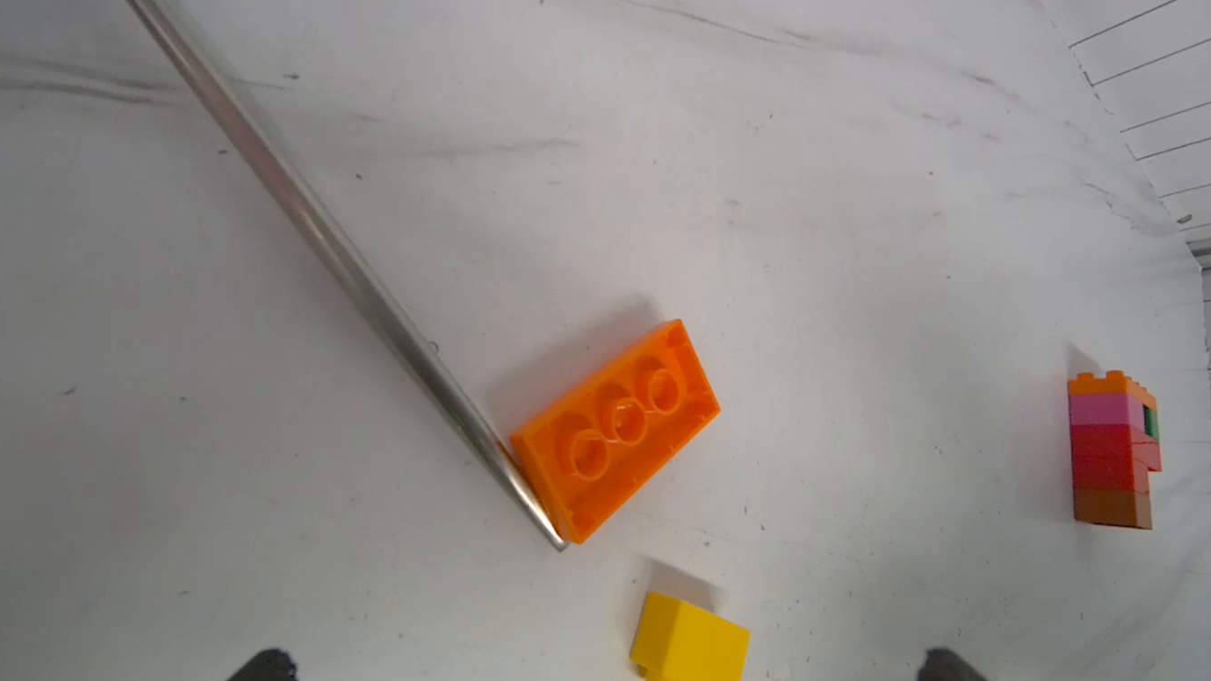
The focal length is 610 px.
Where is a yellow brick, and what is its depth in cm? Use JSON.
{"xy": [690, 647], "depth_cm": 17.2}
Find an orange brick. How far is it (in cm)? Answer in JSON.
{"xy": [614, 429], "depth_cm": 16.9}
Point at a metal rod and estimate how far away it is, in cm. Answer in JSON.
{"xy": [268, 166], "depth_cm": 13.3}
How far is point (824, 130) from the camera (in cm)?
27.2
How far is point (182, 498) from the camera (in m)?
0.119
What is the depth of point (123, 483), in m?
0.114
